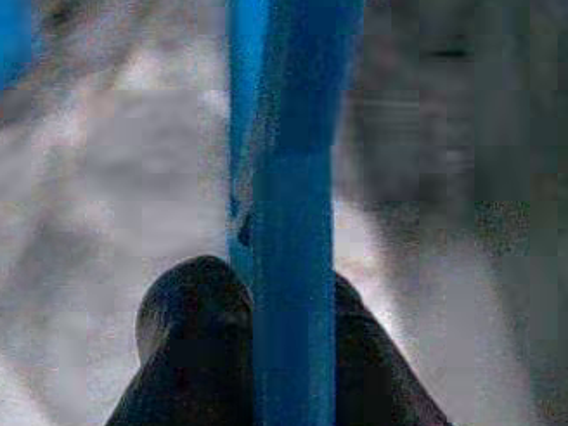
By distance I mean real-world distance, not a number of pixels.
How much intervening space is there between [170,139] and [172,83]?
0.347 feet

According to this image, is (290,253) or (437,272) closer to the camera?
(290,253)

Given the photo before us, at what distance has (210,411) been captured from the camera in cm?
6.1

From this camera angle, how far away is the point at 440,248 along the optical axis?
874 millimetres

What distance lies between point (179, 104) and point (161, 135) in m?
0.062

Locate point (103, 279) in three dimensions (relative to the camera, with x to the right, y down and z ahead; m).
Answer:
(-0.211, 0.077, 0.799)

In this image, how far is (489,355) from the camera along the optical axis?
2.644ft

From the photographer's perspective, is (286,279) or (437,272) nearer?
(286,279)

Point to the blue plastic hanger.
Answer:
(300,129)

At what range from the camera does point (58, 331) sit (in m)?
0.755

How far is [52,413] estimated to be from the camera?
701 millimetres

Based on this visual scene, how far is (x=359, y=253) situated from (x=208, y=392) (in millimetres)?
800

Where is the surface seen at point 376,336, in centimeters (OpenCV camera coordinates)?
(0.9, 1.2, 7.1)

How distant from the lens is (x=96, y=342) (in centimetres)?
75.3

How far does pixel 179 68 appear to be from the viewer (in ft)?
3.346

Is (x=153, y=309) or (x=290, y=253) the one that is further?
(x=153, y=309)

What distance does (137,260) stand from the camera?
2.688 ft

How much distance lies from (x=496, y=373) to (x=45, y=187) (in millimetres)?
576
